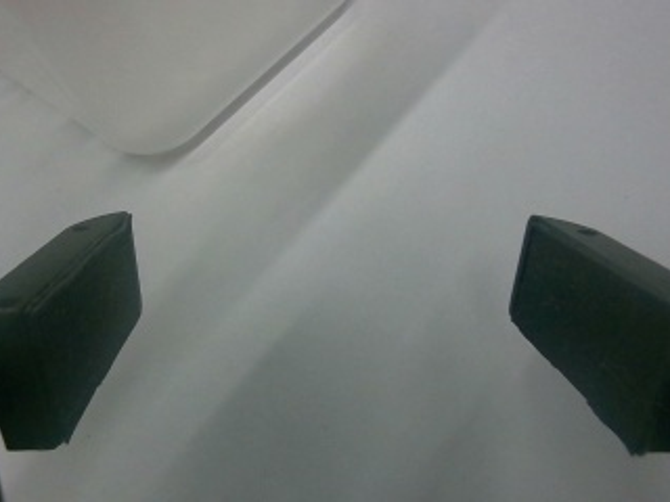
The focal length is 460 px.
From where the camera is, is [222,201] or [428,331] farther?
[222,201]

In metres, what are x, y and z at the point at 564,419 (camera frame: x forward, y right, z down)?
(0.110, 0.053, 0.039)

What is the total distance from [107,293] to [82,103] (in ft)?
0.278

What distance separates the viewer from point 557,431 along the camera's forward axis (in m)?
0.109

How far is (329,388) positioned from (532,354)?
5.2 centimetres

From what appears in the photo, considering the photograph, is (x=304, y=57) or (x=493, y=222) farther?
(x=304, y=57)

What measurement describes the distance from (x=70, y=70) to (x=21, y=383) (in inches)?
3.88

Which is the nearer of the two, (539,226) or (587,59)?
(539,226)

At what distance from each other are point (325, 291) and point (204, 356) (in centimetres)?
3.9

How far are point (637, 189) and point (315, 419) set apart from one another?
11.5 cm

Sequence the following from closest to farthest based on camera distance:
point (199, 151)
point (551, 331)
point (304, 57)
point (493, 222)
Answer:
point (551, 331)
point (493, 222)
point (199, 151)
point (304, 57)

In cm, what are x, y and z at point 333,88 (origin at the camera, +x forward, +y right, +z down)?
(17.9, -0.1, -6.4)

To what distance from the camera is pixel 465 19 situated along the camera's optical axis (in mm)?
193

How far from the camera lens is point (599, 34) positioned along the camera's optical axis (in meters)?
0.179

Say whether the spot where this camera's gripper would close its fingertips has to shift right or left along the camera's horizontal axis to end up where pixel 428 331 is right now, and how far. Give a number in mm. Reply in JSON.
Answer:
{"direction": "right", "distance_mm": 25}

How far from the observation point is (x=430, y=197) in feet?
0.481

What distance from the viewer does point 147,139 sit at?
15.6cm

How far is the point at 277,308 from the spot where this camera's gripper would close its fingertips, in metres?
0.029

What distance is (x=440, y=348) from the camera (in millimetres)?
121

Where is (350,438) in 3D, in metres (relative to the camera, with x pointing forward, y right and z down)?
(0.111, 0.004, 0.046)

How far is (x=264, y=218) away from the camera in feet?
0.486

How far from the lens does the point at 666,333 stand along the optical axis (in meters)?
0.068

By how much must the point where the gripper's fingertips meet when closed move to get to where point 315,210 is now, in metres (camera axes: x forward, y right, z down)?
(0.036, -0.007, -0.015)

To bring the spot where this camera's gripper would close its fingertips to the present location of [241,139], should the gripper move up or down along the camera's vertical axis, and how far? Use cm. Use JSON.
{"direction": "up", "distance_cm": 4.4}

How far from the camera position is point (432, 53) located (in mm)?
184

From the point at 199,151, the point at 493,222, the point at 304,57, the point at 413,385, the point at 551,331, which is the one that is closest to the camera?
the point at 551,331
